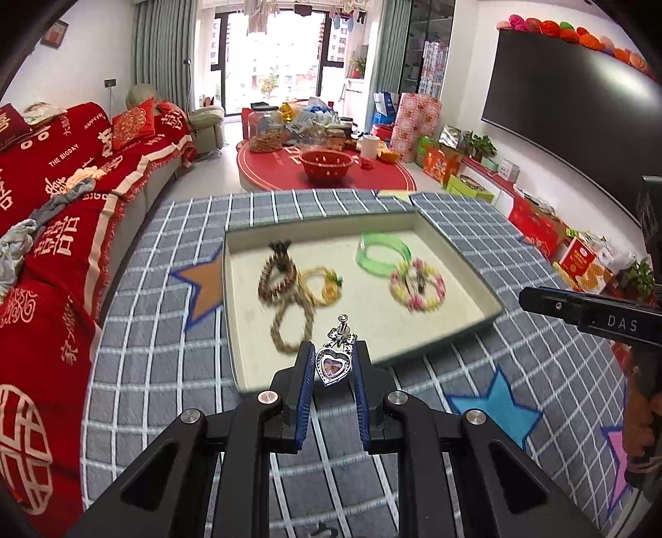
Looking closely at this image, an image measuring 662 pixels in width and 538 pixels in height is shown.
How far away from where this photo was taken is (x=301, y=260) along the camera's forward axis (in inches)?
12.43

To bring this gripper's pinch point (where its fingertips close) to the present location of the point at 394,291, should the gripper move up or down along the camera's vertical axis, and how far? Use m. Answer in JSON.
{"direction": "up", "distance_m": 0.025}

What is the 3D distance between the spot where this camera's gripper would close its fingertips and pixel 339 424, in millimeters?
96

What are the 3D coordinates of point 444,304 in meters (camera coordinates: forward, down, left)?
(0.287, 0.025, -0.133)

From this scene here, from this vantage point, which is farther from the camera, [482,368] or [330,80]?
[330,80]

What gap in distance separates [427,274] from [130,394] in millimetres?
361

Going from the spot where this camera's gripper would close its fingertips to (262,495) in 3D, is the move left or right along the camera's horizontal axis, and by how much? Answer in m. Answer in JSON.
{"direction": "left", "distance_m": 0.017}

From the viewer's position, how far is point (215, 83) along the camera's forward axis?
2960 mm

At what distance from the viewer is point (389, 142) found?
2.398 m

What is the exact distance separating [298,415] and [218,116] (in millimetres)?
2531

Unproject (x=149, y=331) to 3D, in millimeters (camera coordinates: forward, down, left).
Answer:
(221, 52, 199)

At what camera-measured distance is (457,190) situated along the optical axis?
182.9 cm

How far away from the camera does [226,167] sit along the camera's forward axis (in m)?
1.926

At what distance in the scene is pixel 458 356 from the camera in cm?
23.9

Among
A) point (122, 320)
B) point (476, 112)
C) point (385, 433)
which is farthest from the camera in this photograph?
point (476, 112)

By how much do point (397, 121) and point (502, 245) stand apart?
93.88 inches

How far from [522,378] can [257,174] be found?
35.42 inches

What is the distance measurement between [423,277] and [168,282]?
322mm

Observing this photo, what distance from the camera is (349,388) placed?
0.208 metres

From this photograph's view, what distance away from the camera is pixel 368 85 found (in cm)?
255.7

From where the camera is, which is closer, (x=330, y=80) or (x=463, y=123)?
(x=463, y=123)

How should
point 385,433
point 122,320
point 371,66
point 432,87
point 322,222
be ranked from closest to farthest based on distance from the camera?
point 385,433 → point 122,320 → point 322,222 → point 432,87 → point 371,66

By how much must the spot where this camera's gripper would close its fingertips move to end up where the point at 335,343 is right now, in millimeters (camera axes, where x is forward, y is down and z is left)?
(-2, -4, -1)

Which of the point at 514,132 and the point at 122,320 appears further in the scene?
the point at 514,132

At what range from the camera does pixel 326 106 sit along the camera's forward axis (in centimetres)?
117.2

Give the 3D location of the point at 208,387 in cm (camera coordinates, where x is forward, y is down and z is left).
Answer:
(19.2, 9.2, 11.1)

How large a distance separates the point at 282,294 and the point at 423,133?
2663mm
